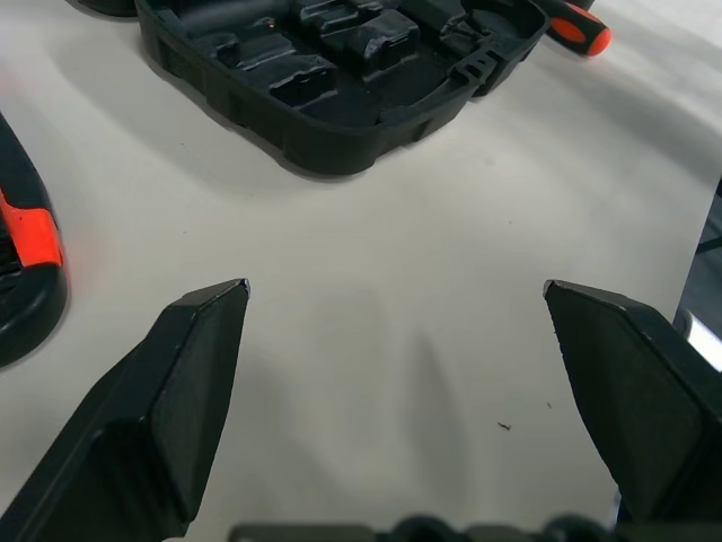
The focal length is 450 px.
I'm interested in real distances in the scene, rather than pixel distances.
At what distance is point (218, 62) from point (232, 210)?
6.0cm

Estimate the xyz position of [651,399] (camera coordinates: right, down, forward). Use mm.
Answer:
(44, 20, 67)

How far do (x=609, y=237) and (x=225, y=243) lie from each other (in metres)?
0.181

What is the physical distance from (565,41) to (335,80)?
23.5cm

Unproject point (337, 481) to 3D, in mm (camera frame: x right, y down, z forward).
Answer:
(-6, 57, 119)

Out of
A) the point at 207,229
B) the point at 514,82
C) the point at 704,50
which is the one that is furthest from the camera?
the point at 704,50

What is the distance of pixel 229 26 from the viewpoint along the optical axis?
0.686 feet

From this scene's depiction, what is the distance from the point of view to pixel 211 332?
0.079m

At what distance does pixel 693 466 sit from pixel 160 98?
20.4 cm

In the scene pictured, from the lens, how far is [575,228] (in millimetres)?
213

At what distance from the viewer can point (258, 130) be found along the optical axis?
183 millimetres

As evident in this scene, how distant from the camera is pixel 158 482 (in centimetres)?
6.2

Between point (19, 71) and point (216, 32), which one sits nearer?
point (19, 71)

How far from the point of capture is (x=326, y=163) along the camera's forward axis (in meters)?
0.182

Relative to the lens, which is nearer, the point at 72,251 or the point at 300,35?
the point at 72,251

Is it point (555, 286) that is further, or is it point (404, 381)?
point (404, 381)

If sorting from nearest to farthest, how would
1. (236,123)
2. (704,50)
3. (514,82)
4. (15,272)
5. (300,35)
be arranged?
(15,272) < (236,123) < (300,35) < (514,82) < (704,50)

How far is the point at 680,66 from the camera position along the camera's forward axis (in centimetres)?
38.5

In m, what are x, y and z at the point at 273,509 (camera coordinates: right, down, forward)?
(-0.022, 0.059, 0.109)

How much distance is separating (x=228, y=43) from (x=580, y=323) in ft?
0.576

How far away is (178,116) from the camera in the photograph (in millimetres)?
180

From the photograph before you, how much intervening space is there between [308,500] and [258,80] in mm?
156

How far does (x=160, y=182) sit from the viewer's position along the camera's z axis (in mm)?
160
